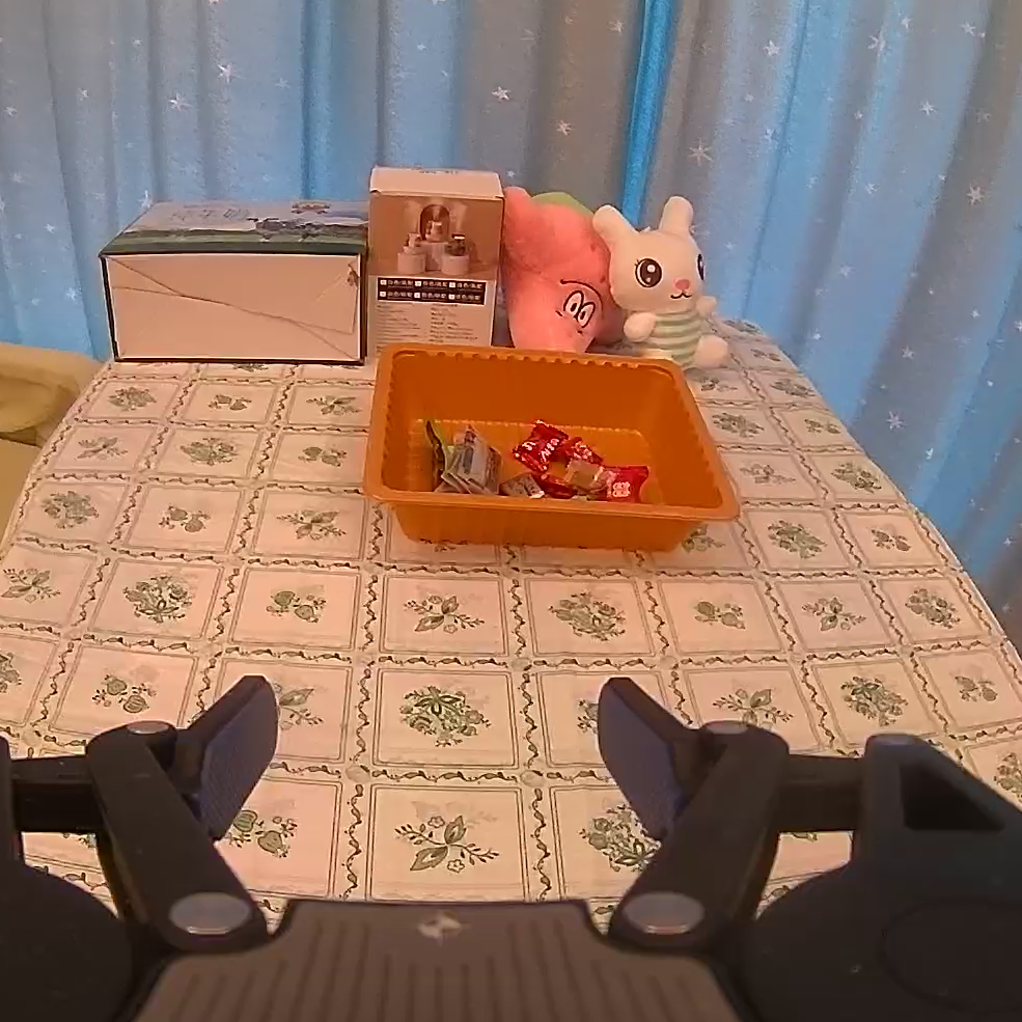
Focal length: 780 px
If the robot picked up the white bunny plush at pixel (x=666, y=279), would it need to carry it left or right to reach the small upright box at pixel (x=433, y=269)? left
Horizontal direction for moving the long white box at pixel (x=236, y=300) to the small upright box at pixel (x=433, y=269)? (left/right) right
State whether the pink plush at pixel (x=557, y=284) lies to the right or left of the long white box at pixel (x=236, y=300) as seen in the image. right
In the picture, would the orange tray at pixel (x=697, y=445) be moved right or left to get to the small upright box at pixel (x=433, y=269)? left
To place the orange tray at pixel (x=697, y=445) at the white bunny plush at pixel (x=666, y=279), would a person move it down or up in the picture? up
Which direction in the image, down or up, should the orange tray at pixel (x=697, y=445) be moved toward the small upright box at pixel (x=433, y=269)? up
